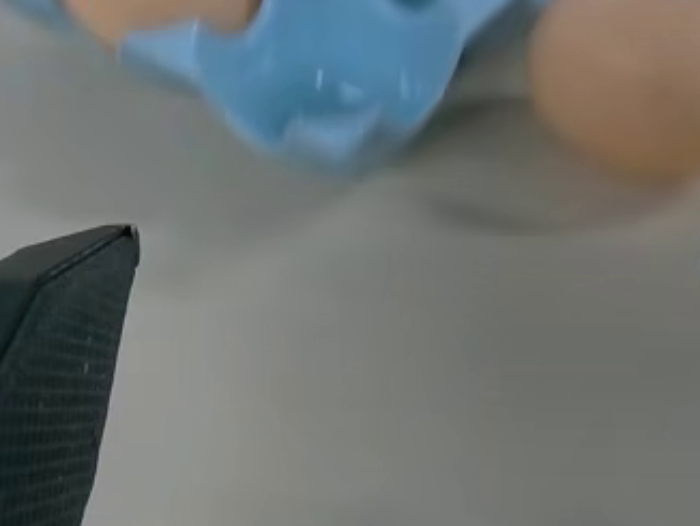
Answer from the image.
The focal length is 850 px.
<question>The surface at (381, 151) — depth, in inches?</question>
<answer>6.7 in</answer>
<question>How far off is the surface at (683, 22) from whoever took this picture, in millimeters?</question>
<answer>154 mm</answer>
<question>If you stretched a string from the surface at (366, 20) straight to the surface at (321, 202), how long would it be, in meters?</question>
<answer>0.041 m</answer>
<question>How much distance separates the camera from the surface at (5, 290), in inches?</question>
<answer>3.0 in</answer>
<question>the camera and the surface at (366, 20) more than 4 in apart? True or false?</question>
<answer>true</answer>
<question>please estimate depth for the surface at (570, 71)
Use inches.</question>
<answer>6.3 in</answer>
